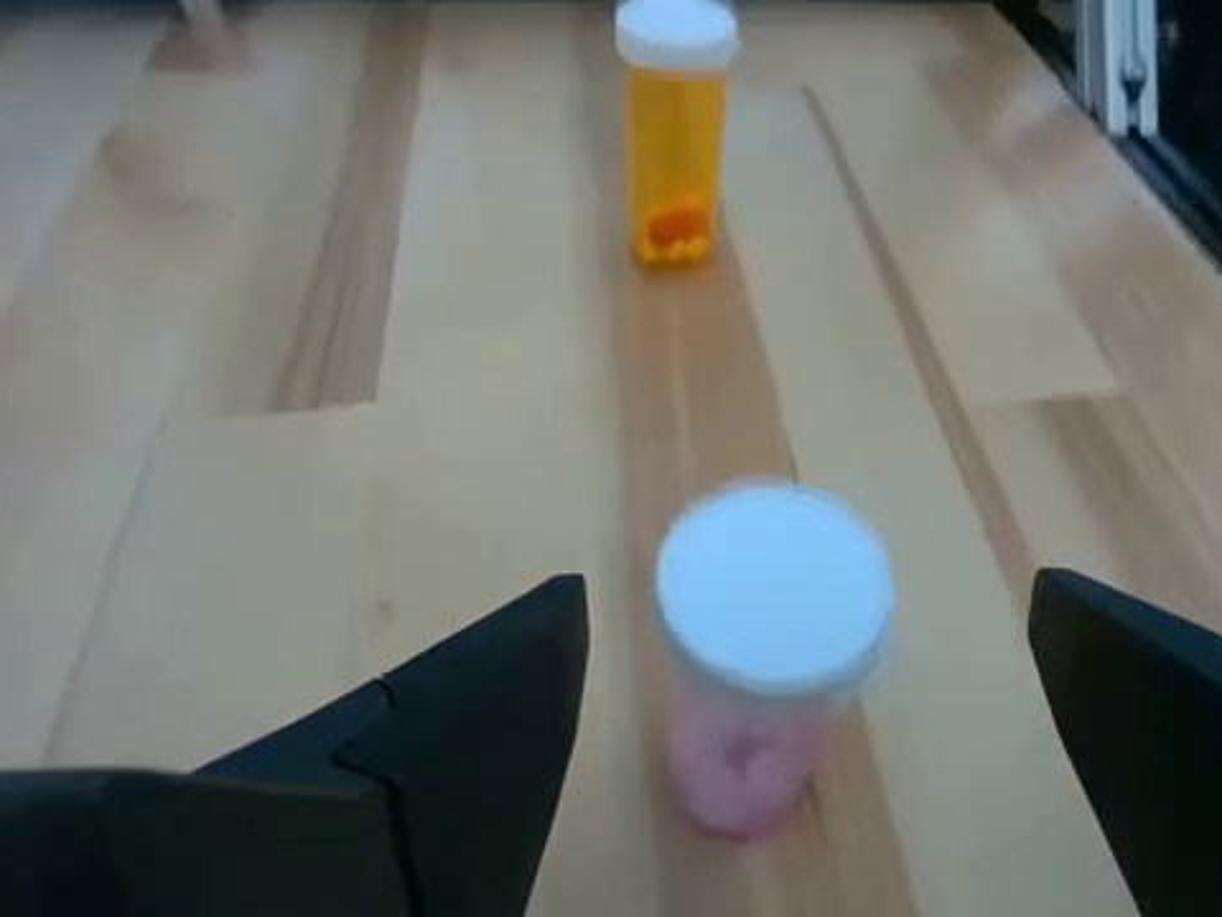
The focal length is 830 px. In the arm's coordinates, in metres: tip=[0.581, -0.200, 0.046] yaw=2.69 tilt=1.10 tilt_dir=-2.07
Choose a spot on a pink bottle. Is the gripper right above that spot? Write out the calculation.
Pink bottle: at (765, 648)
Where the gripper would land: (809, 609)
Offset right in the picture ≈ -0.007 m
Offset up in the picture ≈ -0.017 m
Picture right, in the arm's axes = (cos(yaw), sin(yaw)) = (cos(2.69), sin(2.69)) = (-0.900, 0.436)
Picture up, in the arm's axes = (-sin(yaw), cos(yaw)) = (-0.436, -0.900)
Move = offset right * picture right + offset up * picture up = -0.007 * (-0.900, 0.436) + (-0.017) * (-0.436, -0.900) = (0.014, 0.012) m
New position = tip + move = (0.581, -0.200) + (0.014, 0.012) = (0.595, -0.188) m
Length of the move = sqrt(0.014^2 + 0.012^2) = 0.018 m
Lined up (within 0.02 m)? 0.018 < 0.02, so yes
